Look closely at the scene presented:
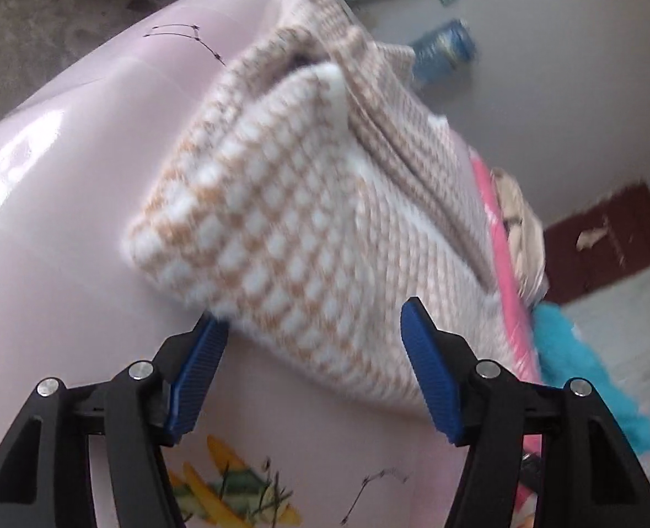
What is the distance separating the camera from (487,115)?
1787 mm

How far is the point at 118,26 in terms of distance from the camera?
1.850ft

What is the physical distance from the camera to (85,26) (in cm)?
48.6

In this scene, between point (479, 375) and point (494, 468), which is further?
point (479, 375)

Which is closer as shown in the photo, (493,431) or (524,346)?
(493,431)

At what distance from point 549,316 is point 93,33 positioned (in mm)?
1461

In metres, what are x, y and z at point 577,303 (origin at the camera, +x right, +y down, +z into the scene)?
(2.071, 0.397, 2.214)

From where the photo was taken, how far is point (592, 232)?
2288 millimetres

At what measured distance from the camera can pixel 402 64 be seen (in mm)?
397

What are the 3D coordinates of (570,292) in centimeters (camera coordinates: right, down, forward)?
(205.8, 30.4, 230.5)

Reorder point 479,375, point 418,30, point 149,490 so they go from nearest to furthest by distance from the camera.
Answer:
point 149,490, point 479,375, point 418,30

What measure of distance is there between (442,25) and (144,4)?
143.5cm

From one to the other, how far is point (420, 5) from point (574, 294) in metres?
2.45

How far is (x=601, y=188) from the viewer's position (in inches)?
86.28

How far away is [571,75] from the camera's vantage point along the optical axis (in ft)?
4.73

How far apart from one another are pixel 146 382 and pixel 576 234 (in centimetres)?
327.2

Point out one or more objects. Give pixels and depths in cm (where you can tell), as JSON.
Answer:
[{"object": "beige garment", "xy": [523, 223], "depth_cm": 69.5}, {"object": "pale pink bedsheet", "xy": [10, 256]}, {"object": "water bottle", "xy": [440, 47]}, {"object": "folded beige-and-white checked sweater", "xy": [313, 223]}]

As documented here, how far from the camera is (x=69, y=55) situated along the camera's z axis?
454 mm
